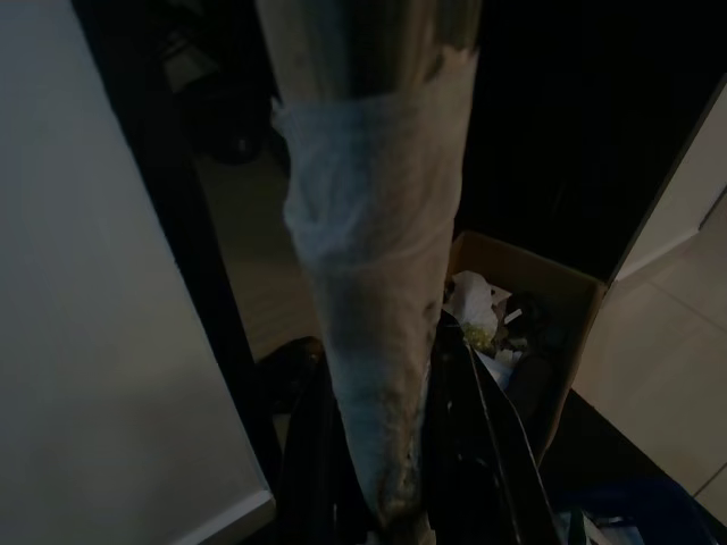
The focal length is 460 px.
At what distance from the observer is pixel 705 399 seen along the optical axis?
861mm

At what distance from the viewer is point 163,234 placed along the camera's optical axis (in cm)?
34.1

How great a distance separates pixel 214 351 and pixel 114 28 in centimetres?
28.5

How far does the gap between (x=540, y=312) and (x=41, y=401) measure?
77.9 centimetres

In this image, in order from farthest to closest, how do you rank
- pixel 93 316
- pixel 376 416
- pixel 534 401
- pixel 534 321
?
1. pixel 534 321
2. pixel 534 401
3. pixel 93 316
4. pixel 376 416

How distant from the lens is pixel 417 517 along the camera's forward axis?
70mm

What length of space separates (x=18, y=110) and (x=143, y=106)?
0.201ft

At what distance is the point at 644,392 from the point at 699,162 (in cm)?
43.9

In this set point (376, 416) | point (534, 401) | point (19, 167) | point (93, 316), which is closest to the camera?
point (376, 416)

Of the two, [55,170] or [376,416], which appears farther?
[55,170]

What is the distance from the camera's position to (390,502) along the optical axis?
0.219ft

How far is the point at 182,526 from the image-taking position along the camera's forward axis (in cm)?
61.7

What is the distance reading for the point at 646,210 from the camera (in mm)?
828

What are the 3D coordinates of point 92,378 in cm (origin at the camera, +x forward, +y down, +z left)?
(38.7, 8.9, 22.8)

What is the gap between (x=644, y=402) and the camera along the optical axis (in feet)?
2.797

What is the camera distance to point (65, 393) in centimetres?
38.0

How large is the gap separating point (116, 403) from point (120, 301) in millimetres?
121

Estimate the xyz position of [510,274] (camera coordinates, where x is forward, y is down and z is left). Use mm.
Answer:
(912, 5, -283)

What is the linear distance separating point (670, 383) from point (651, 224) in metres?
0.306

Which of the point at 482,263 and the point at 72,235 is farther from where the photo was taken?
the point at 482,263

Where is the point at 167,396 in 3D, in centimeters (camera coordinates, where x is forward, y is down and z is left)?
(45.0, 12.2, 19.2)

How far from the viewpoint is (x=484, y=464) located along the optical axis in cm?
6.3

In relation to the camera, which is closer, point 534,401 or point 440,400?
point 440,400
